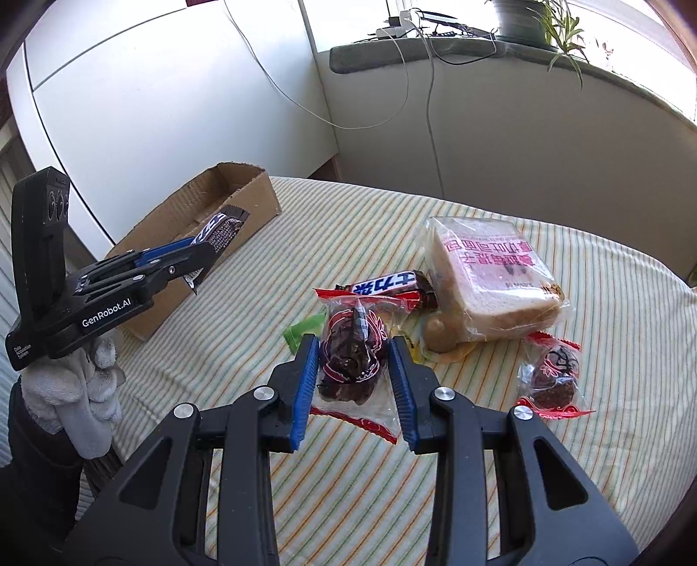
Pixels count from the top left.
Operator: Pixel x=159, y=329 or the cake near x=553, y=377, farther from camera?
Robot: pixel x=159, y=329
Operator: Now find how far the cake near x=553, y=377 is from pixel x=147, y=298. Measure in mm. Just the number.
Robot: 239
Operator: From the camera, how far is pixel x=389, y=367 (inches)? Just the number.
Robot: 4.3
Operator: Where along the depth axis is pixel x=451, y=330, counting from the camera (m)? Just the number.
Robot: 0.173
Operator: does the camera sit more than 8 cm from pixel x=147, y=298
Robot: yes
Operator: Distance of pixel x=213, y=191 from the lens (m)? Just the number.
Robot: 0.400
